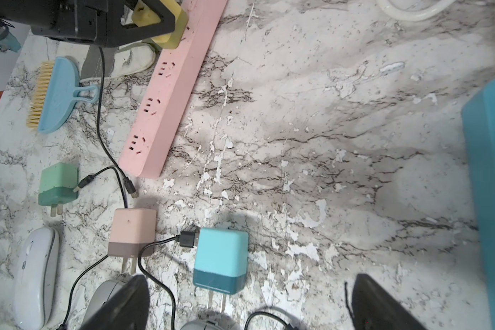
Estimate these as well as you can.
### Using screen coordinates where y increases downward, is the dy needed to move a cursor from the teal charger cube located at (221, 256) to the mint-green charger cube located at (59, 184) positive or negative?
Negative.

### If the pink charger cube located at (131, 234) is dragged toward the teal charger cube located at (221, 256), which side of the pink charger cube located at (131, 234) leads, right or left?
Right.

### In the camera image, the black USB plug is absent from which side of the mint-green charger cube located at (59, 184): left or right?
Left.

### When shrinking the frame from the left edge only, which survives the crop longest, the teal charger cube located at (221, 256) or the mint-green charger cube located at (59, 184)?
The teal charger cube.

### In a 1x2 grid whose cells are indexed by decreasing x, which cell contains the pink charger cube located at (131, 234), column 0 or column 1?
Column 1.

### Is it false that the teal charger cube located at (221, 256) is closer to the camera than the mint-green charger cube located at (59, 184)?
No.

